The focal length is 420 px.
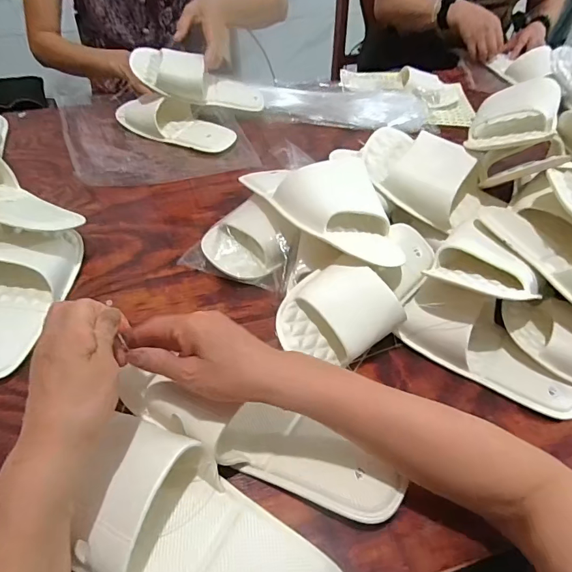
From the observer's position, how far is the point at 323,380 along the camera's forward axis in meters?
0.305

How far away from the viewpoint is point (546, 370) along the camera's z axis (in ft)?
1.404

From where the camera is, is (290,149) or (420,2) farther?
(420,2)

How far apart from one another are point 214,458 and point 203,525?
5.2 centimetres

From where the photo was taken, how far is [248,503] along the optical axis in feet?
1.056

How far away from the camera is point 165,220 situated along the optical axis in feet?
1.995

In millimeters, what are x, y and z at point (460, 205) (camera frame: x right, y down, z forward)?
(223, -101, 548)

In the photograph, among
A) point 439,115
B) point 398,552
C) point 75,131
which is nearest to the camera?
point 398,552

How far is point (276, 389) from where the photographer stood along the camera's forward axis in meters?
0.297

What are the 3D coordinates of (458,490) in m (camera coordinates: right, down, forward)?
(0.124, 0.147, 0.288)

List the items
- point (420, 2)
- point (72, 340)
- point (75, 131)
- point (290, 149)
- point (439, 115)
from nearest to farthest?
1. point (72, 340)
2. point (290, 149)
3. point (75, 131)
4. point (439, 115)
5. point (420, 2)

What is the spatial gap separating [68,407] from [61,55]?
939mm

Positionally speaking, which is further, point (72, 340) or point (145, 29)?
point (145, 29)

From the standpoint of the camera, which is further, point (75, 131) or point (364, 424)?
point (75, 131)

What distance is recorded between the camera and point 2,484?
24.9cm

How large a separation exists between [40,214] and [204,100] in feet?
1.238

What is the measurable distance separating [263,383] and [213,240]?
11.25 inches

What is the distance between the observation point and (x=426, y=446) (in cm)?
29.1

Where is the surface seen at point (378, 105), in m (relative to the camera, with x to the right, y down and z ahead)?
(0.179, -0.344, 0.846)

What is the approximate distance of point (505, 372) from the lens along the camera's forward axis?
0.434 m

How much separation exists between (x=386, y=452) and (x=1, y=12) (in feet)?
7.527

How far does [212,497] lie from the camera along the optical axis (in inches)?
12.86

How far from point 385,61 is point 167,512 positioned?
61.70 inches
